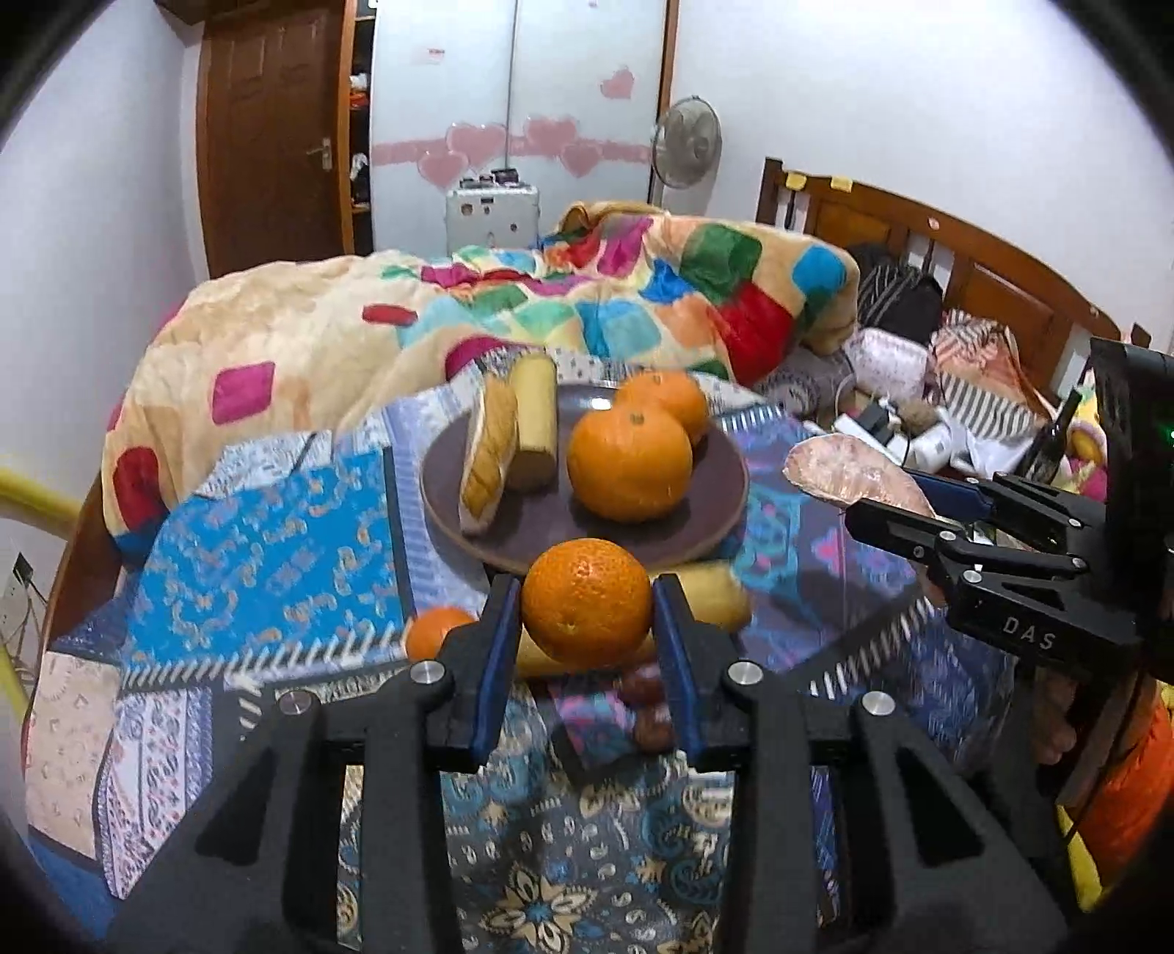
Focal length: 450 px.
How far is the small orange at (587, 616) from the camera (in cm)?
11.9
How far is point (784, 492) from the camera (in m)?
0.280
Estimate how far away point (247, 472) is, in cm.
32.9
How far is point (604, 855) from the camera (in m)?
0.115
